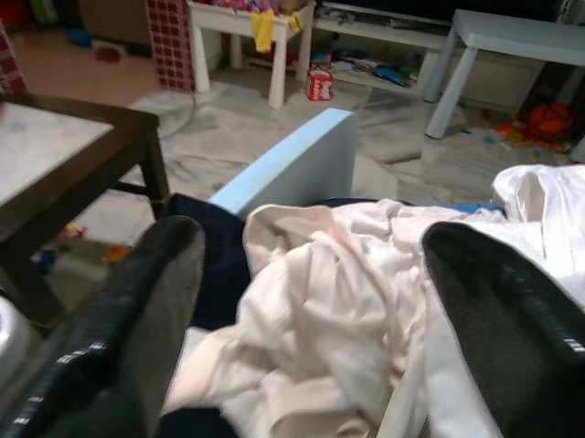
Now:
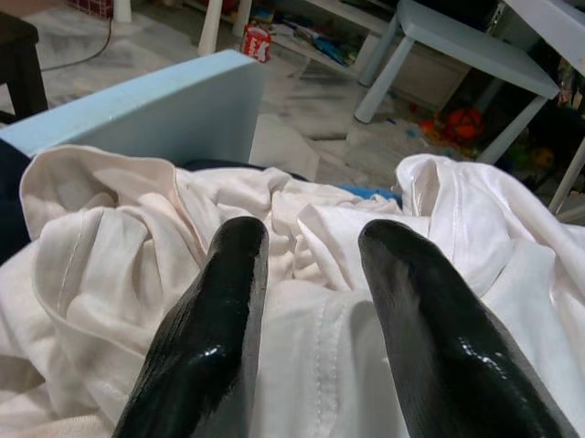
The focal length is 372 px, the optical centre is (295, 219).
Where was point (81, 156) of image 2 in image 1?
[270, 211]
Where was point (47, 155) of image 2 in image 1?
[256, 214]
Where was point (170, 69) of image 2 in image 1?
[293, 134]
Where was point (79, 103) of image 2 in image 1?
[245, 174]
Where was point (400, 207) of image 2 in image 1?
[505, 216]
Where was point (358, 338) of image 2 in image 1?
hidden
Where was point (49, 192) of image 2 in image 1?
[256, 239]
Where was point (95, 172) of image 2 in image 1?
[276, 221]
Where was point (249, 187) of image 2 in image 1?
[370, 217]
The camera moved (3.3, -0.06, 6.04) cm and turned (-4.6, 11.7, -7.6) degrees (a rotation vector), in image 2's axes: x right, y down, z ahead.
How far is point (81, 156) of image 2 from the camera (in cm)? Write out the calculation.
Match in image 1: (270, 211)
Lens distortion: small
Without the rotation = (270, 211) rotated by (4.6, -11.7, 7.6) degrees = (195, 172)
Shift in x = 195 - 81 = 114 px
Pixels from centre = 195 - 295 = -100 px
Depth = (focal length * move right - pixels from centre * move ahead) / shift = (372 * 3.3 - (-100) * 6.04) / 114 = (1227.6 - (-604)) / 114 = 1831.6 / 114 = 16.1 cm
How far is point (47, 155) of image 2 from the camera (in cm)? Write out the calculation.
Match in image 1: (256, 214)
Lens distortion: small
Without the rotation = (256, 214) rotated by (4.6, -11.7, 7.6) degrees = (179, 173)
Shift in x = 179 - 47 = 132 px
Pixels from centre = 179 - 295 = -116 px
Depth = (focal length * move right - pixels from centre * move ahead) / shift = (372 * 3.3 - (-116) * 6.04) / 132 = (1227.6 - (-700.64)) / 132 = 1928.24 / 132 = 14.6 cm
